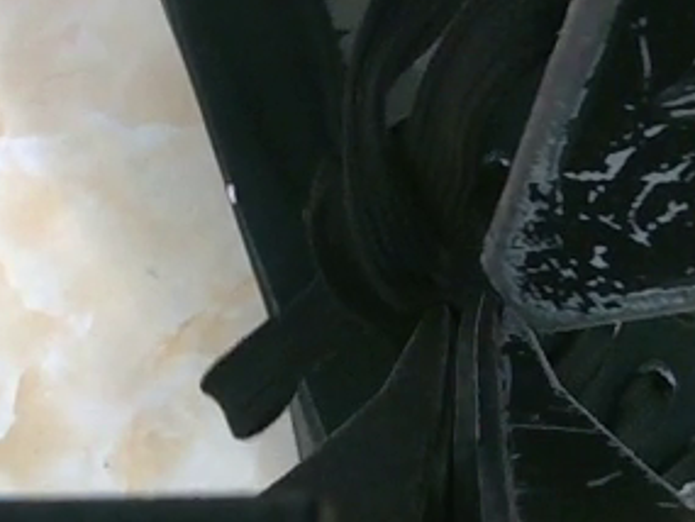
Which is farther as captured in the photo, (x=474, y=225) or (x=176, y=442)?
(x=176, y=442)

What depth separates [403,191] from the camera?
160mm

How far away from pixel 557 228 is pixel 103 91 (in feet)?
0.484

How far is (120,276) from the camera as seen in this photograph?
229 millimetres

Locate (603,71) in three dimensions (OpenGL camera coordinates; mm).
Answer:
(23, 17, -91)

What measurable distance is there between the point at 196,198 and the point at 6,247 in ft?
0.130

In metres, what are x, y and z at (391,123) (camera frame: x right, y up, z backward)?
(0.007, 0.022, -0.169)

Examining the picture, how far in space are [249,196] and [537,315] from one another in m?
0.088

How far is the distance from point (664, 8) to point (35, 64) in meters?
0.173

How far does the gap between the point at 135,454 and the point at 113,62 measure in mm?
83

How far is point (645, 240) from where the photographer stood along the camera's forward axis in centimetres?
10.3

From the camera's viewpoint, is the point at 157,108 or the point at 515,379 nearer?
the point at 515,379

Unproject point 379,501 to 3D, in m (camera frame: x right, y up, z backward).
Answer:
(0.003, -0.019, -0.084)

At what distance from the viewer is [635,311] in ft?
0.360

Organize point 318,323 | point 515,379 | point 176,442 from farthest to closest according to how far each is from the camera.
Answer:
point 176,442
point 318,323
point 515,379

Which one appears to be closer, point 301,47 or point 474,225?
point 474,225

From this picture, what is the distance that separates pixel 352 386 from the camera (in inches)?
7.23

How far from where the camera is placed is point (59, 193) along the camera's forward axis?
0.229m

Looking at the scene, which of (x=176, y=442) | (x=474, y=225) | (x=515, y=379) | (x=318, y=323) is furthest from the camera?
(x=176, y=442)

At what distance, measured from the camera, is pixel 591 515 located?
81 mm

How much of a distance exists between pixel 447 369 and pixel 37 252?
0.435 ft

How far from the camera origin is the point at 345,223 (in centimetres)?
16.7

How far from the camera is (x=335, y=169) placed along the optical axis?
175 millimetres
